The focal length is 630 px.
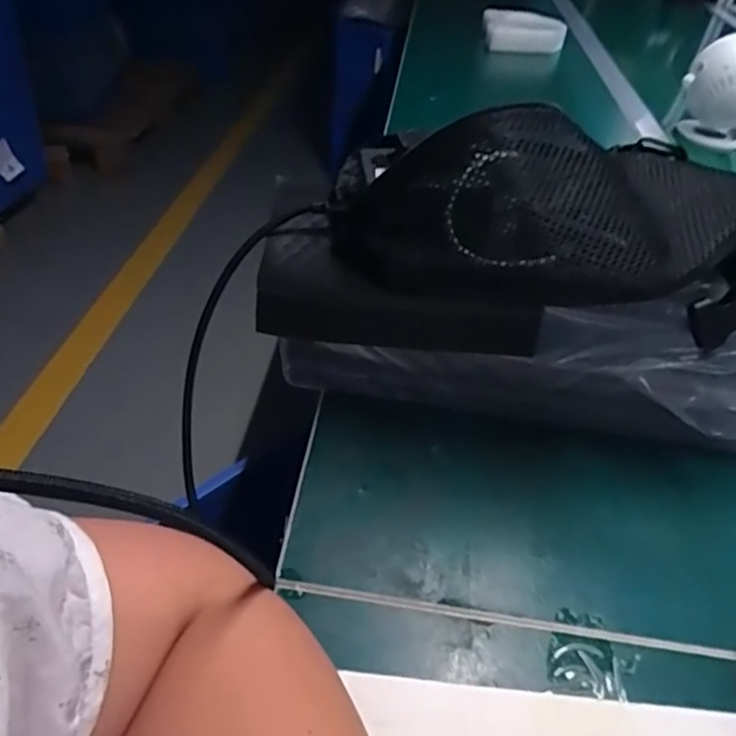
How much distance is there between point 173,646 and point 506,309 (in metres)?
0.239

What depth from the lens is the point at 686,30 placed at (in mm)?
1838

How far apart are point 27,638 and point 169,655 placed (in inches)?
2.34

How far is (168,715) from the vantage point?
205 millimetres

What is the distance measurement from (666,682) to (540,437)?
157 millimetres

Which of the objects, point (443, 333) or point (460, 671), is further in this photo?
point (443, 333)

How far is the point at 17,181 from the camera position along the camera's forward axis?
6.247ft

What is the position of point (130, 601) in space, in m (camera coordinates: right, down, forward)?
(-0.084, 0.083, 0.219)

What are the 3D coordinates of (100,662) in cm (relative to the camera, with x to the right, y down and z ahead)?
(-8.5, 9.4, 19.6)

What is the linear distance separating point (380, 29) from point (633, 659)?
2.051 m

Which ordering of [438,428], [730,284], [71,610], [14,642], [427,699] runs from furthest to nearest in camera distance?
[438,428], [730,284], [427,699], [71,610], [14,642]

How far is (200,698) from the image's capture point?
0.208 m

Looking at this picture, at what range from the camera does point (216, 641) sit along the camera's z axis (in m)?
0.220

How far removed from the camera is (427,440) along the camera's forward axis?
395mm

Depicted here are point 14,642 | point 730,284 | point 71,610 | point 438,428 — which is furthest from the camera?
point 438,428

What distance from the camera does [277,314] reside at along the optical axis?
36.6cm

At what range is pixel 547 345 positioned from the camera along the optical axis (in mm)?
373

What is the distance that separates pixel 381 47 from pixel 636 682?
6.803 ft

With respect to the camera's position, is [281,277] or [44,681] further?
[281,277]

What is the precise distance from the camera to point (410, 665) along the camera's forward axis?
0.286 m

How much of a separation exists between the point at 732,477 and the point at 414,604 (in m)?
0.244

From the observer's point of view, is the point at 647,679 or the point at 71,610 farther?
the point at 647,679

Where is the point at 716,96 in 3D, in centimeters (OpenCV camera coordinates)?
(45.9, -35.7, 84.8)
